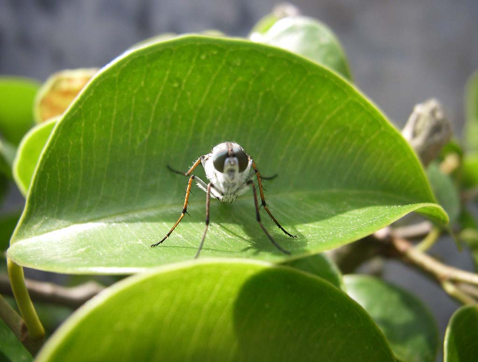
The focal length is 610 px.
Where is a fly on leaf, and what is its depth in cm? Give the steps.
Location: (227, 185)
Edges: (198, 159), (289, 252)
Span in the image = √((289 - 198)² + (252 - 159)²) = 130 px
Actual span ≈ 1.1 cm
Distance = focal length · actual span / span in the image = 610 · 1.1 / 130 = 5.2 cm
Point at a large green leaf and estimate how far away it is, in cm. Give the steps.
Location: (182, 126)
Edges: (35, 180), (406, 143)
Span in the image = √((406 - 35)² + (180 - 143)²) = 373 px
Actual span ≈ 3.0 cm
Distance = focal length · actual span / span in the image = 610 · 3.0 / 373 = 4.9 cm
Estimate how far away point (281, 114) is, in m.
0.051
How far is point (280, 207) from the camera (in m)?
0.052
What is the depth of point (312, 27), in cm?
6.7
